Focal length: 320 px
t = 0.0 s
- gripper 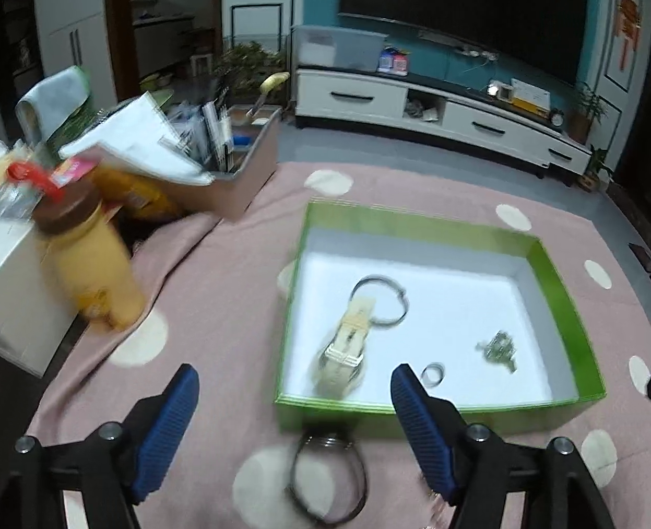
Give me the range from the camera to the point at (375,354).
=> I'd say 10.8 inches.
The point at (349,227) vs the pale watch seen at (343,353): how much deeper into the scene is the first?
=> The point at (349,227) sits 4.7 inches further back.
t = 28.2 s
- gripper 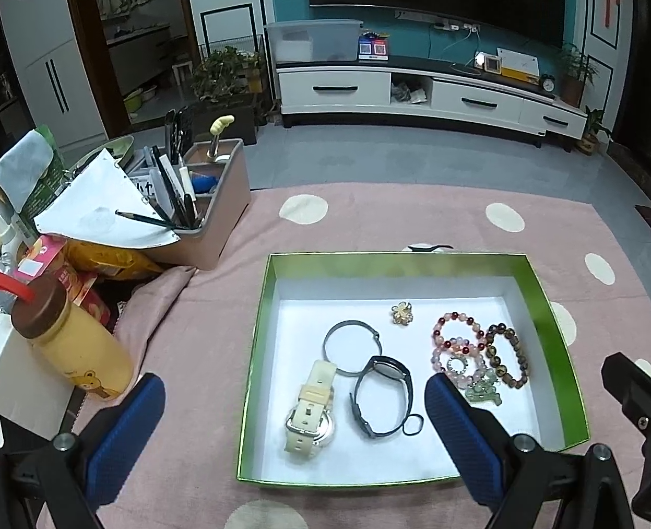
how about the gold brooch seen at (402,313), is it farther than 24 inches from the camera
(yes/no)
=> No
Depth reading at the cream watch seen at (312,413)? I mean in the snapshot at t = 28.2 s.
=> I'd say 8.3 inches.
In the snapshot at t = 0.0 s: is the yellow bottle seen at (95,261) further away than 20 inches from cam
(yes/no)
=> No
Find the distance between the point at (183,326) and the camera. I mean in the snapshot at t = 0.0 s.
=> Roughly 10.8 inches.
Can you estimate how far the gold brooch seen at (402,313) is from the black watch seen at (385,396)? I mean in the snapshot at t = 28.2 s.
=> 3.5 inches
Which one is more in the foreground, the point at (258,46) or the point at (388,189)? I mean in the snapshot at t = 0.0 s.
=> It's the point at (388,189).
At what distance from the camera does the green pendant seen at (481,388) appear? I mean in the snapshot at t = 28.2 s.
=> Roughly 10.5 inches.
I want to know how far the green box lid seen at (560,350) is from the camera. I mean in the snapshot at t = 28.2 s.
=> Roughly 8.9 inches.
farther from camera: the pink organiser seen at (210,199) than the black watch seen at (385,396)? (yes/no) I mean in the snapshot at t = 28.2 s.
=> Yes
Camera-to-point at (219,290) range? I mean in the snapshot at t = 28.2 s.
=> That's 14.4 inches.
